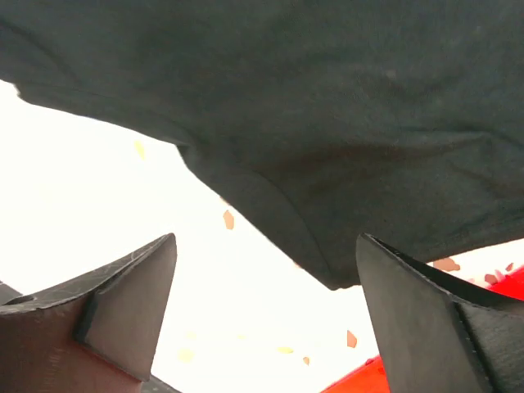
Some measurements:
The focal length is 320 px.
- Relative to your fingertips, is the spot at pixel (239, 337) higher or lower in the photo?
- Lower
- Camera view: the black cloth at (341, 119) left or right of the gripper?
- Right
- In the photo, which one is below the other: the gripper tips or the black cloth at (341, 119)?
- The gripper tips
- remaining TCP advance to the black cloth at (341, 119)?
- About 2.0 inches
